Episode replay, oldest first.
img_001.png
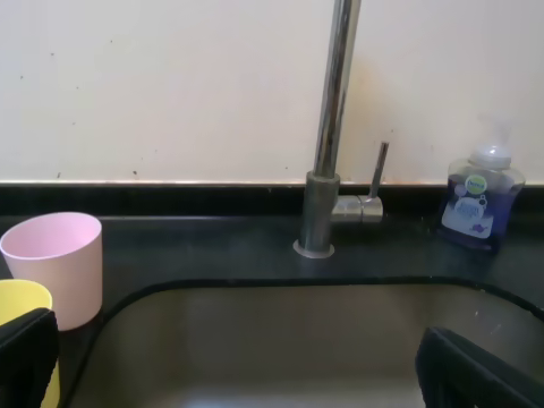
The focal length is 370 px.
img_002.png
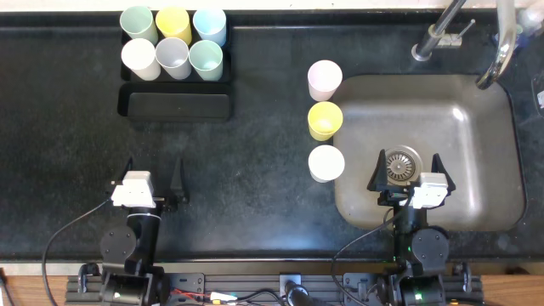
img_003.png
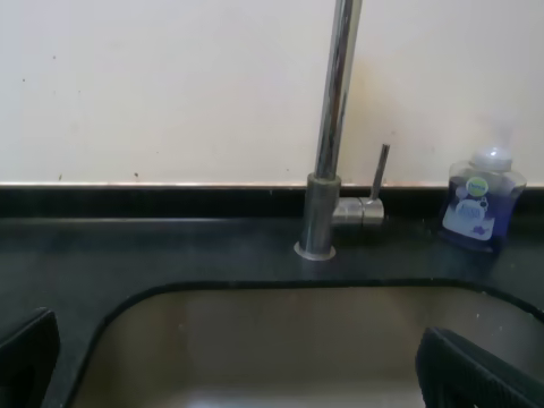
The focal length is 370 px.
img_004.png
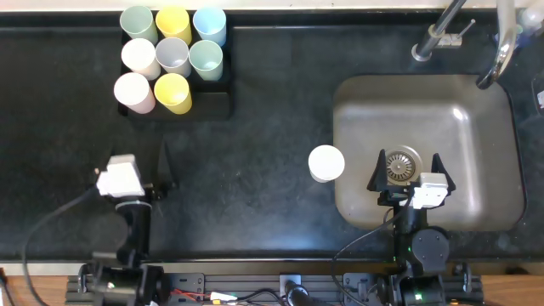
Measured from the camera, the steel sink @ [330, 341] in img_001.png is fourteen inches away.
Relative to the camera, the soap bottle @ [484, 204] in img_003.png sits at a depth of eighteen inches.
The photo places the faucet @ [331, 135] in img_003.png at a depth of fifteen inches.
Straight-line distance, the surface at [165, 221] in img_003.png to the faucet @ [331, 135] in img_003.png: ten inches.
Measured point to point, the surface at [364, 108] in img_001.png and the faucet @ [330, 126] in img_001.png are five inches apart.
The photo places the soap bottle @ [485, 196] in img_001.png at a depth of eighteen inches.
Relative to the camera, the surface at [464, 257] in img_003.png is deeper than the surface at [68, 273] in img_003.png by three inches.
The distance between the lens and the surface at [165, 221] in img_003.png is nineteen inches.
